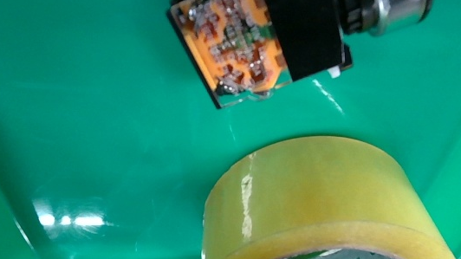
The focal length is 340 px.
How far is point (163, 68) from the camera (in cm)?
12.1
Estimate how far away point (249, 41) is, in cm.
9.3
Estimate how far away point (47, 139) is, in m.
0.135
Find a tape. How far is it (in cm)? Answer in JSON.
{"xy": [318, 216], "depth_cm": 11.3}
